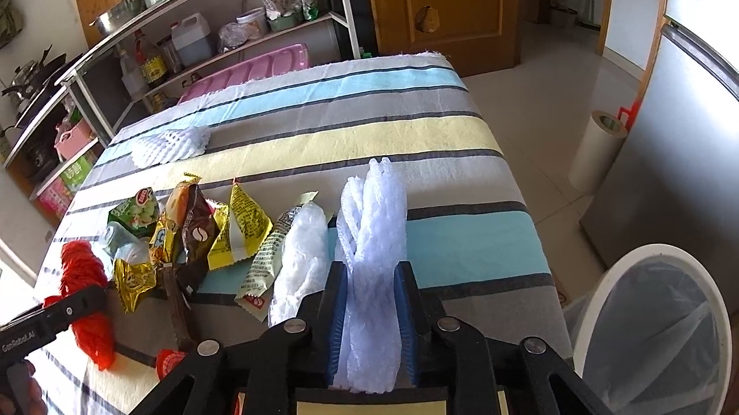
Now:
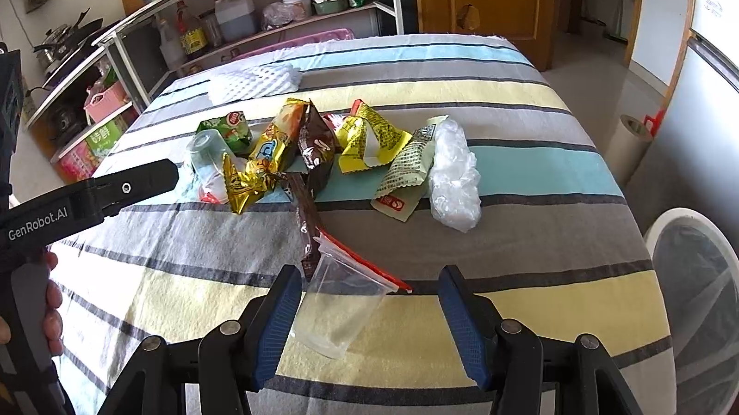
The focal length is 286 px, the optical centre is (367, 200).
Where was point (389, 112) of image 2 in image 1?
[273, 182]
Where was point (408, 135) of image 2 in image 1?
[270, 224]
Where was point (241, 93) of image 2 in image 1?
[157, 159]
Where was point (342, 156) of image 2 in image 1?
[211, 252]
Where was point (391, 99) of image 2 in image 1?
[281, 162]
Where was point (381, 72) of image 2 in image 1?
[284, 122]
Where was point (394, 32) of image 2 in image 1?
[348, 44]
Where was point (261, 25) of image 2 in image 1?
[218, 48]
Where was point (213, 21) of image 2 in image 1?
[171, 47]
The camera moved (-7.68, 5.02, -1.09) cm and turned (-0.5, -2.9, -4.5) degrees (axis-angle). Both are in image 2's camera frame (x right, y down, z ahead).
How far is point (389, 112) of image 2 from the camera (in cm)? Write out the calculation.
Same point in image 1: (273, 182)
Lens distortion: small
With the camera's turn undone = (273, 182) rotated by (0.5, 2.9, 4.5) degrees = (290, 173)
Disparity in x = 290 - 389 = -99 px
Pixels from centre = 290 - 367 = -77 px
Depth = (focal length * move right - pixels from centre * move ahead) / disparity = (286 * (-7.68) - (-77) * (-1.09)) / (-99) = (-2196.48 - 83.93) / (-99) = -2280.41 / (-99) = 23.0 cm
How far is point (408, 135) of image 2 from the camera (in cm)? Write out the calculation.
Same point in image 1: (270, 224)
Lens distortion: small
With the camera's turn undone = (270, 224) rotated by (0.5, 2.9, 4.5) degrees = (284, 214)
Disparity in x = 284 - 408 = -124 px
Pixels from centre = 284 - 367 = -83 px
Depth = (focal length * move right - pixels from centre * move ahead) / disparity = (286 * (-7.68) - (-83) * (-1.09)) / (-124) = (-2196.48 - 90.47) / (-124) = -2286.95 / (-124) = 18.4 cm
